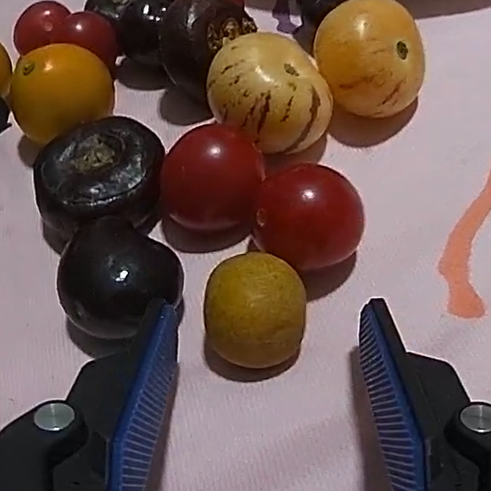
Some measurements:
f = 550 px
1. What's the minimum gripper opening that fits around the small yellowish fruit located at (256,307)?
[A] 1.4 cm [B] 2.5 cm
B
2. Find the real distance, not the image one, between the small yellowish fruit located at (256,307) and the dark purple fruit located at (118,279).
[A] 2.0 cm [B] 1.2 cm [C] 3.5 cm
C
